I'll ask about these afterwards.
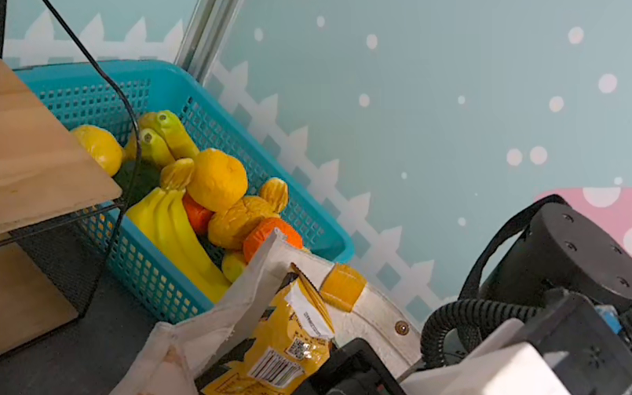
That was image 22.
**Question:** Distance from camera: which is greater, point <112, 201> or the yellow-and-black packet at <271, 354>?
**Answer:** Point <112, 201>.

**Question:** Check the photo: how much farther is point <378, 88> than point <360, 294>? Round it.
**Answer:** About 20 cm.

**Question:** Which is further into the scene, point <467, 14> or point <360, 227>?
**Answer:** Point <360, 227>.

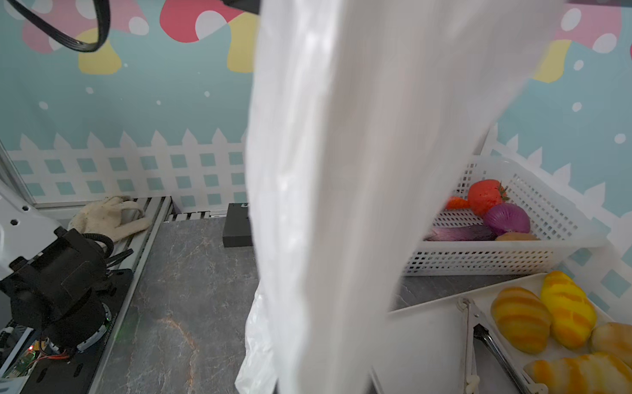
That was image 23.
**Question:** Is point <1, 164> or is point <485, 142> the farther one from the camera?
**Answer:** Point <485, 142>.

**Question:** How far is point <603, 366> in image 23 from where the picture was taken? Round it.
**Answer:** About 35 cm.

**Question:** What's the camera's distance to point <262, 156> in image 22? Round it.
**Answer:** About 74 cm.

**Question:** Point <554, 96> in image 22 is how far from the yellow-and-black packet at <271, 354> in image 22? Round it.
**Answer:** About 40 cm.

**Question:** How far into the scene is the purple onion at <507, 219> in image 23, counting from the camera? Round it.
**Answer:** About 54 cm.

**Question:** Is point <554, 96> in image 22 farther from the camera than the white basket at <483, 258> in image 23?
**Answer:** Yes.

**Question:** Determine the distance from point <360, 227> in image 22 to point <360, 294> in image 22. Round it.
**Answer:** About 26 cm.

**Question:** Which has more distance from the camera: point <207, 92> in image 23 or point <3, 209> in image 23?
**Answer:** Point <207, 92> in image 23.

